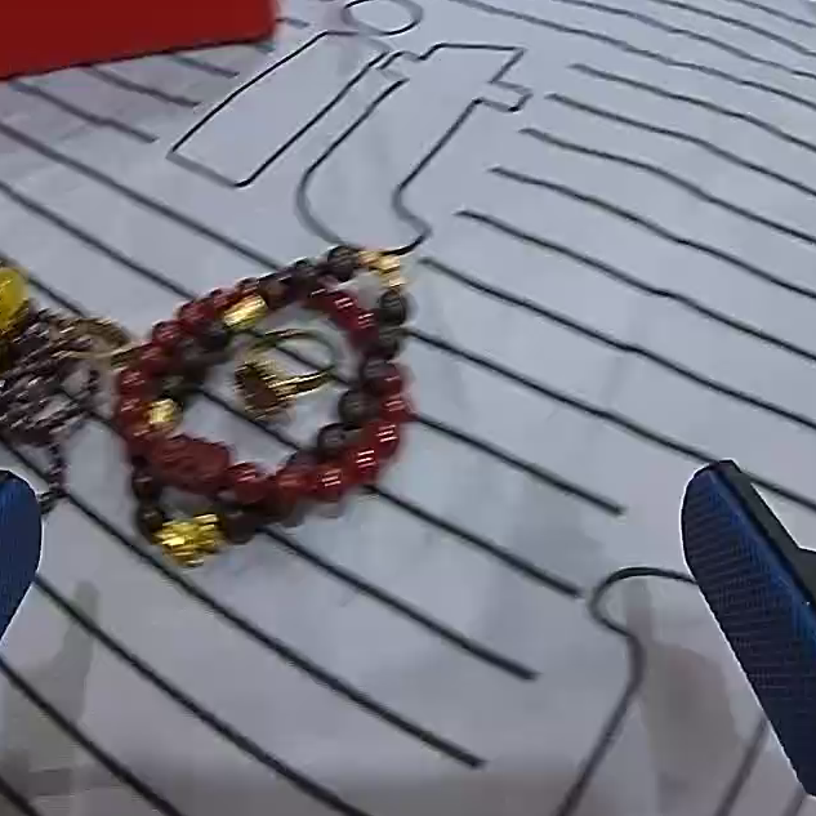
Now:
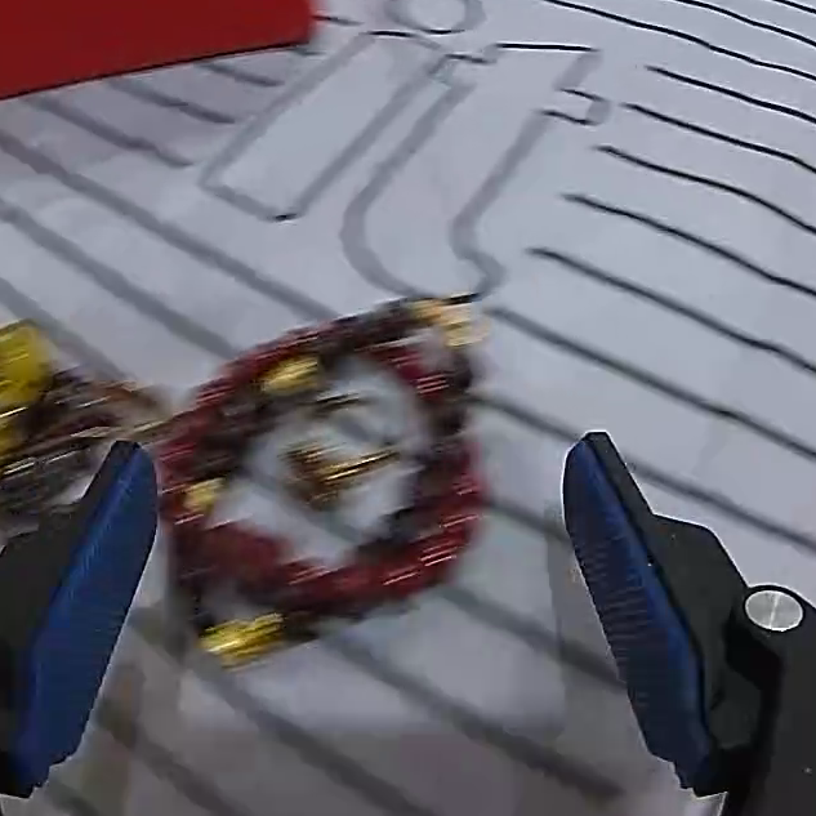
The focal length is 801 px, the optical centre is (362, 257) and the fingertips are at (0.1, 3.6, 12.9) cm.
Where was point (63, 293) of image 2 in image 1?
[39, 246]
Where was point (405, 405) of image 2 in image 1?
[343, 338]
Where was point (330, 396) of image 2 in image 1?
[276, 331]
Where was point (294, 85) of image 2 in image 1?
[253, 75]
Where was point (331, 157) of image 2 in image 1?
[286, 136]
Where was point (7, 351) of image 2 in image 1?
out of view
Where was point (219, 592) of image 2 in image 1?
[172, 494]
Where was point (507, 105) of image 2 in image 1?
[444, 94]
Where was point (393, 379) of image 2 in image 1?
[333, 318]
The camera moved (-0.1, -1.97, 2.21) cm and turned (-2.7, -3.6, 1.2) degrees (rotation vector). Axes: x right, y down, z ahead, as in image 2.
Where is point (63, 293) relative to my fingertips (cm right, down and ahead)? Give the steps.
In image 1: (39, 246)
Lens distortion: large, but it mostly cancels out here
With the camera's turn undone = (39, 246) rotated by (2.7, 3.6, -1.2) degrees = (95, 215)
Parallax in y = 215 - 293 = -78 px
Pixels from centre = 215 - 257 = -42 px
Depth = (focal length × move down - pixels from centre × move ahead) / parallax = (801 × (-1.97) - (-42) × 2.21) / (-78) = (-1577.97 - (-92.82)) / (-78) = -1485.15 / (-78) = 19.0 cm
Right of the camera ≈ -7.5 cm
Down from the camera ≈ 0.9 cm
From the fingertips = (right, down, depth) - fingertips = (-7.5, 0.9, 19.0) - (0.1, 3.6, 12.9) = (-7.6, -2.7, 6.1) cm
Between the fingers? no
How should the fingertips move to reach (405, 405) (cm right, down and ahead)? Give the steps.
In image 1: (343, 338)
Lens distortion: small
With the camera's turn undone = (343, 338) rotated by (2.7, 3.6, -1.2) degrees = (395, 300)
Parallax in y = 300 - 405 = -105 px
Pixels from centre = 300 - 257 = 43 px
Depth = (focal length × move down - pixels from centre × move ahead) / parallax = (801 × (-1.97) - 43 × 2.21) / (-105) = (-1577.97 - 95.03) / (-105) = -1673 / (-105) = 15.9 cm
Right of the camera = (x - centre x) × depth / focal length = (405 - 362) × 15.9 / 801 = 0.9 cm
Down from the camera = (y - centre y) × depth / focal length = (405 - 257) × 15.9 / 801 = 2.9 cm
From the fingertips = (right, down, depth) - fingertips = (0.9, 2.9, 15.9) - (0.1, 3.6, 12.9) = (0.8, -0.7, 3.0) cm
Between the fingers? no
